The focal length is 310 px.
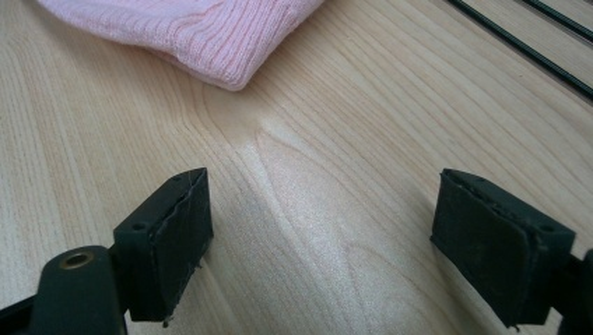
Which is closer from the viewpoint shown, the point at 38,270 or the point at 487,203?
the point at 487,203

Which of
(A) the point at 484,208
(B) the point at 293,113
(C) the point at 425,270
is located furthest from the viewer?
(B) the point at 293,113

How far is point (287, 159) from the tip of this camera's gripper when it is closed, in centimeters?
1.6

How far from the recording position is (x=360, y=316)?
0.091 m

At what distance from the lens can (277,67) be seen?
141 millimetres

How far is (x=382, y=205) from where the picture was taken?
108 mm

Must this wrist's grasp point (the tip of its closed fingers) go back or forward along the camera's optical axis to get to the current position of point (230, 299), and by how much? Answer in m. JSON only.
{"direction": "back", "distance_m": 0.019}

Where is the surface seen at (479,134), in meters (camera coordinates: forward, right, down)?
(0.122, 0.074, -0.013)

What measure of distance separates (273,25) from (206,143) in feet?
0.177

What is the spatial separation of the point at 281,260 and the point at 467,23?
151 millimetres

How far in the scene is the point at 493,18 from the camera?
15.6cm

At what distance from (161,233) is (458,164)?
106 mm

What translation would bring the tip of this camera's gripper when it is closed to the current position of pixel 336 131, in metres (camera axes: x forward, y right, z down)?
(0.011, 0.008, -0.021)

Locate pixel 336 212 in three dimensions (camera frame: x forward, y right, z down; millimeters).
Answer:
(107, 14, 16)

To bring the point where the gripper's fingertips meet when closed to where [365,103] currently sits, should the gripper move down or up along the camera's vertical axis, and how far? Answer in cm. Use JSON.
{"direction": "up", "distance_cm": 3.4}

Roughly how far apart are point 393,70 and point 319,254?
3.60 inches

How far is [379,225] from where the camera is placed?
0.343 feet

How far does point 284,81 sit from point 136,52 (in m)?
0.075

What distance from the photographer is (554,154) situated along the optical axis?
117 millimetres

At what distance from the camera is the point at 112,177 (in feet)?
0.373

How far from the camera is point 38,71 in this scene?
0.461 feet

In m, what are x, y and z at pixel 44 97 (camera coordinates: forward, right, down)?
(0.133, -0.111, -0.031)

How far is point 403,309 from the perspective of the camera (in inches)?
3.61

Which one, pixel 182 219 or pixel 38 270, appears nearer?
pixel 182 219

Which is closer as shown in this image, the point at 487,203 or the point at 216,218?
the point at 487,203

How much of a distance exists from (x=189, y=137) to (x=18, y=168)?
0.065 meters

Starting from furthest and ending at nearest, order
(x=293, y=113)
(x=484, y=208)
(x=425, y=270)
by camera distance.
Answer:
(x=293, y=113), (x=425, y=270), (x=484, y=208)
